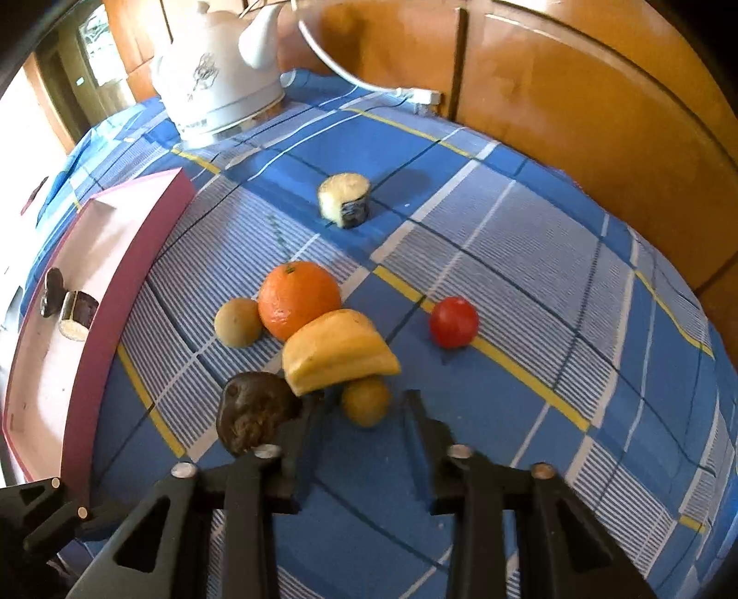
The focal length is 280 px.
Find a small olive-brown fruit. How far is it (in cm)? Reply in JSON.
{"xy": [366, 400], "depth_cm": 11.5}
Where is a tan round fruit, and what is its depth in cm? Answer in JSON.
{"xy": [239, 321], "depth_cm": 13.2}
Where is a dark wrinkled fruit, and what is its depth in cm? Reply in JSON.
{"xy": [256, 417], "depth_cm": 11.1}
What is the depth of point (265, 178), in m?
0.20
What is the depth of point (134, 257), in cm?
15.0
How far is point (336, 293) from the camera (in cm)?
13.2
